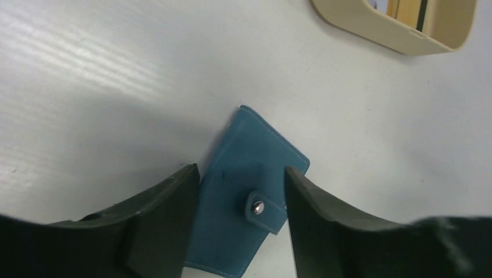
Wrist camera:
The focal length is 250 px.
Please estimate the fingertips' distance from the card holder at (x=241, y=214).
4.7 centimeters

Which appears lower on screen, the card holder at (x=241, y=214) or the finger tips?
the card holder at (x=241, y=214)

